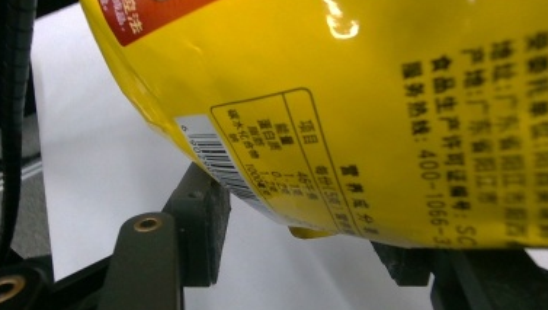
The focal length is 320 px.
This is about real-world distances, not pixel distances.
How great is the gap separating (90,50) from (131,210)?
0.595 ft

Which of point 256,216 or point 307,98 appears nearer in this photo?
point 307,98

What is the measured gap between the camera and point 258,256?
15.2 cm

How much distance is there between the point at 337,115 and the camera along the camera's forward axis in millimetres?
46

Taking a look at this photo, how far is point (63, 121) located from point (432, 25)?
0.26 m

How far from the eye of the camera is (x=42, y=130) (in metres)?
0.23

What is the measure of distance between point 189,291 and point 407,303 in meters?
0.10

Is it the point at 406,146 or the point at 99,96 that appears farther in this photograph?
the point at 99,96

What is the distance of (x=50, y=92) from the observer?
0.828 ft

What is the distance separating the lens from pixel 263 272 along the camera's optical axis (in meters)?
0.15

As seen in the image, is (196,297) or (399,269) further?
(196,297)

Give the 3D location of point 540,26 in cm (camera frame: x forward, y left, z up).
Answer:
(3.4, -2.9, 1.4)

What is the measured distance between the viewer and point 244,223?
0.536ft

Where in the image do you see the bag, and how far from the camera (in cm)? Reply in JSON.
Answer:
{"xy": [397, 89], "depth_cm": 4.1}

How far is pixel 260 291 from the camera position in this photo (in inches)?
5.63

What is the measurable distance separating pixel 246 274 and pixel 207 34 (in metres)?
0.12

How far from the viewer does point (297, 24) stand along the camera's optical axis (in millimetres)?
42

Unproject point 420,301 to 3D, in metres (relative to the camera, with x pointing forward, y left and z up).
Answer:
(0.131, -0.061, -0.061)
